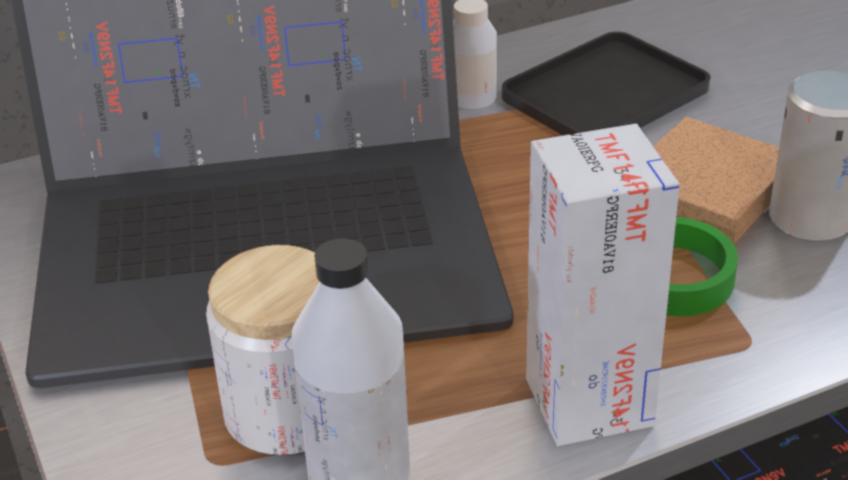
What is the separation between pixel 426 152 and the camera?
1.167 m

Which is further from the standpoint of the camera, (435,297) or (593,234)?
(435,297)

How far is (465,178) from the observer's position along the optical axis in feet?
3.720

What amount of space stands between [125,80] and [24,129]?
35.5 centimetres

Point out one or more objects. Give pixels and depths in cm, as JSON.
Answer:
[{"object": "jar", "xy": [260, 344], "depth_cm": 84.0}, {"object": "bottle", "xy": [474, 54], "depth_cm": 121.1}]

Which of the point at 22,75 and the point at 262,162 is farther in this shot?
the point at 22,75

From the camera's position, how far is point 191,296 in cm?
102.0

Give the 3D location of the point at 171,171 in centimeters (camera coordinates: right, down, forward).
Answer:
(-21.5, -5.8, 114.6)

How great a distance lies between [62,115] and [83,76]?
3.8 cm

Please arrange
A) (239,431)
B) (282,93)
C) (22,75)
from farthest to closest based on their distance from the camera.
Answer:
(22,75), (282,93), (239,431)

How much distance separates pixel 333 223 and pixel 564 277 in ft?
1.053

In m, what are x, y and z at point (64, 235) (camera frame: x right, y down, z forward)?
(-0.291, -0.004, 1.087)

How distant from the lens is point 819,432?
5.840 ft

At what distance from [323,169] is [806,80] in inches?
15.86

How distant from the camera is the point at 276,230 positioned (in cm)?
108.2

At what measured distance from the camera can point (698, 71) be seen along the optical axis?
1267 millimetres

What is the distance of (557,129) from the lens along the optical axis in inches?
47.50

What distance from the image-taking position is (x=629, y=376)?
2.876 ft
